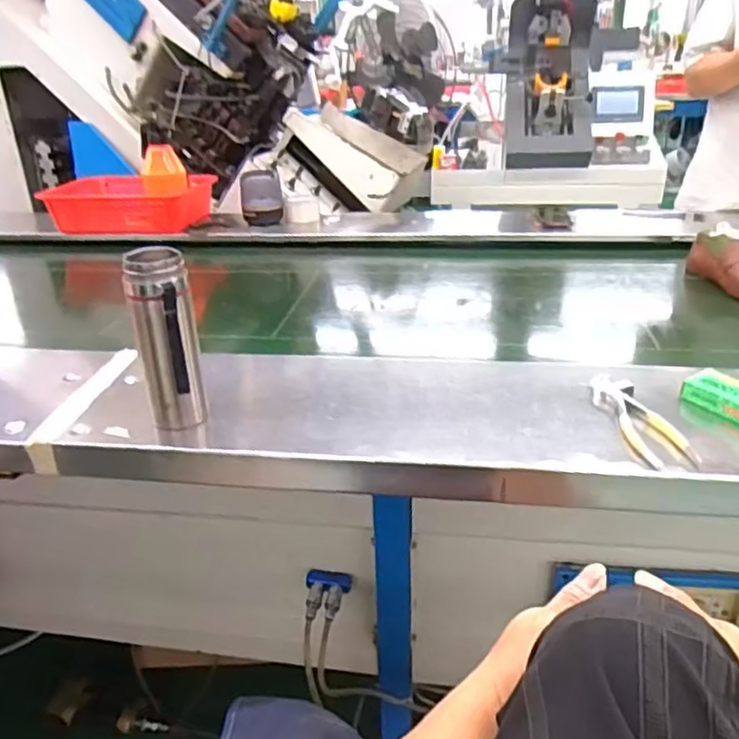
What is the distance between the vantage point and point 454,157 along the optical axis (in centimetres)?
237.8

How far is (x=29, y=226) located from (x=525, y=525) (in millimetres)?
1937

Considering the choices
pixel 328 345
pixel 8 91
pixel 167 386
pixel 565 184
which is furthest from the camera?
pixel 328 345

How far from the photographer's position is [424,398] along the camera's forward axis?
792 millimetres

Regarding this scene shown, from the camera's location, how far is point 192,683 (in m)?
1.23

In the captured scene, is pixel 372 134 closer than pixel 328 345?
Yes

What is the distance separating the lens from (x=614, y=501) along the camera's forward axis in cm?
88.0

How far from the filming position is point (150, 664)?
1.25 metres

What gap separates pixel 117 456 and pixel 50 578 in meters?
0.50

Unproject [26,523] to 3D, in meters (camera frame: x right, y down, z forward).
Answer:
(-0.547, 0.246, 1.022)

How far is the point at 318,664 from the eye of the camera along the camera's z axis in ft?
2.92

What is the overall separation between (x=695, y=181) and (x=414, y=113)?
0.81m

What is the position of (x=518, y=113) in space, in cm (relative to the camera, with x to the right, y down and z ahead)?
(54.0, -92.5, 231.5)

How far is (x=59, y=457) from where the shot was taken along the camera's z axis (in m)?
0.73

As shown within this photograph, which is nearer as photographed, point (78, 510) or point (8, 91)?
point (78, 510)

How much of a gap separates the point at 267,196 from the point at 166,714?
1.16 m

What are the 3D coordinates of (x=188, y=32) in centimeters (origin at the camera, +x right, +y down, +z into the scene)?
(-51.9, -96.7, 183.3)

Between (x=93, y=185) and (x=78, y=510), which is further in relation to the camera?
(x=93, y=185)

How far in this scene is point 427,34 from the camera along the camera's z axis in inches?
94.68

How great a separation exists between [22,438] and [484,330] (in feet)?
7.63

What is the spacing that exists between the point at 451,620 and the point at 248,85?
160.1 centimetres

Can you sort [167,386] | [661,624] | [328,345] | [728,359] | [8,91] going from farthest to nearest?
[328,345] → [8,91] → [728,359] → [167,386] → [661,624]

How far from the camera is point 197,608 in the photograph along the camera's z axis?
1134 mm
